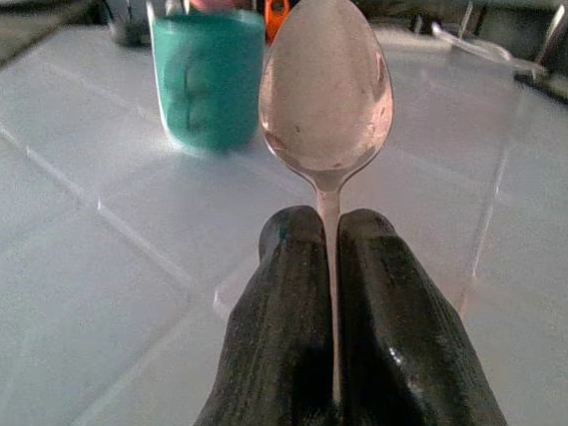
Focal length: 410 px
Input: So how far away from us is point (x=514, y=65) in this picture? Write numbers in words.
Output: sixty-three centimetres
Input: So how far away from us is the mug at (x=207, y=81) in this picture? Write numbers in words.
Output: twenty-six centimetres
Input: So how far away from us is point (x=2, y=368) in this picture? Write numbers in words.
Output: sixteen centimetres
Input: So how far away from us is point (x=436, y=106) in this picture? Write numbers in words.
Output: forty-five centimetres
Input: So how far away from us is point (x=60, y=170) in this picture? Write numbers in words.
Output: twenty-seven centimetres
